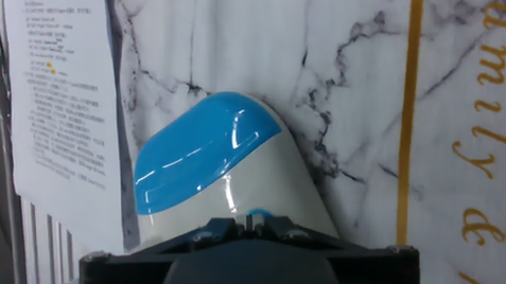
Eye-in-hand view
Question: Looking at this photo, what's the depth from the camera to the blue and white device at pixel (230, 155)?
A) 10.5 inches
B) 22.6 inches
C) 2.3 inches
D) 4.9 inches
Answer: A)

